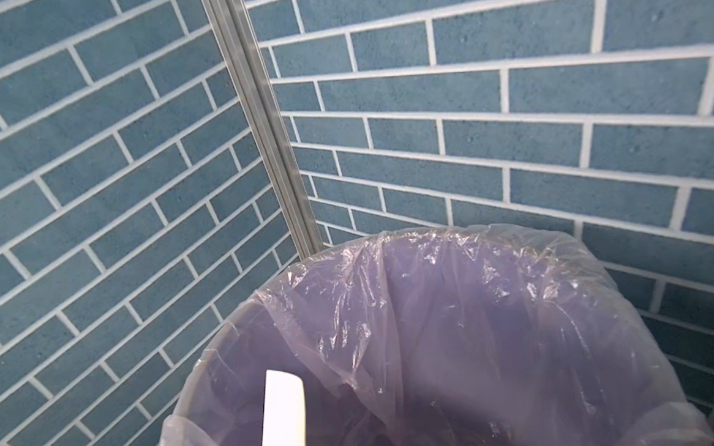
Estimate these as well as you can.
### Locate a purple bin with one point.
x=525, y=344

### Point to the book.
not in this picture

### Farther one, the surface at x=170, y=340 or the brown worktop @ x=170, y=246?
not in frame

